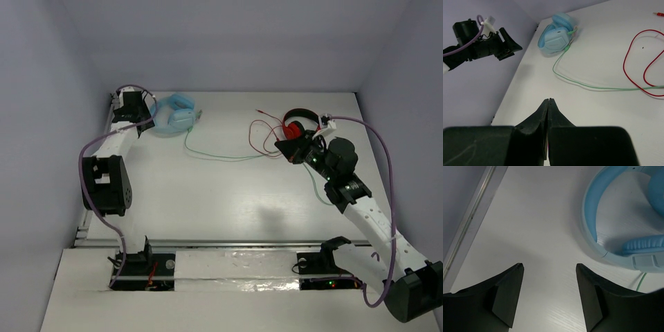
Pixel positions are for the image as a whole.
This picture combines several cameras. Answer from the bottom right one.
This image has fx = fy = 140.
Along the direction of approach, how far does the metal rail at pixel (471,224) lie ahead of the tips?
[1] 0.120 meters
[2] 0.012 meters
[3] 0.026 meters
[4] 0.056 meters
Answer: [1] 0.120 meters
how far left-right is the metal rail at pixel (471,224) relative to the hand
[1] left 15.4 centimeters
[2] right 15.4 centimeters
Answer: [1] left 15.4 centimeters
